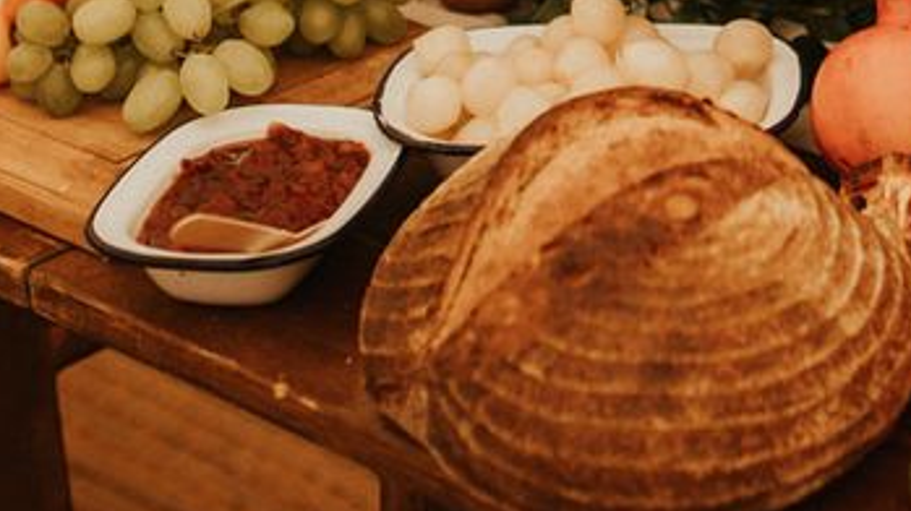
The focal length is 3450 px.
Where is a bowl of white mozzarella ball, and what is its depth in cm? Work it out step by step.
Pixel: (578, 66)
Edge pixels: (379, 87), (792, 56)
Span in pixels = sqrt((792 - 379)**2 + (87 - 56)**2) = 414 px
True span ~ 18.5 cm
Depth = focal length * true span / span in pixels = 3450 * 18.5 / 414 = 154.2 cm
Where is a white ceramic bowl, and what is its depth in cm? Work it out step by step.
Pixel: (499, 37)
Edge pixels: (374, 95), (802, 69)
Span in pixels = sqrt((802 - 374)**2 + (95 - 69)**2) = 429 px
True span ~ 19.3 cm
Depth = focal length * true span / span in pixels = 3450 * 19.3 / 429 = 155.2 cm
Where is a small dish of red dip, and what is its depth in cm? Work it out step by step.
Pixel: (249, 189)
Edge pixels: (95, 248), (392, 144)
Span in pixels = sqrt((392 - 95)**2 + (248 - 144)**2) = 315 px
True span ~ 13.8 cm
Depth = focal length * true span / span in pixels = 3450 * 13.8 / 315 = 151.1 cm
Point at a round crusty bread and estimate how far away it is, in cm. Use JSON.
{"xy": [643, 324], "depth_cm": 128.5}
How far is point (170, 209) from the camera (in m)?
1.492
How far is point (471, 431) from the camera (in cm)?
128.9
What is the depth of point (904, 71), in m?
1.512
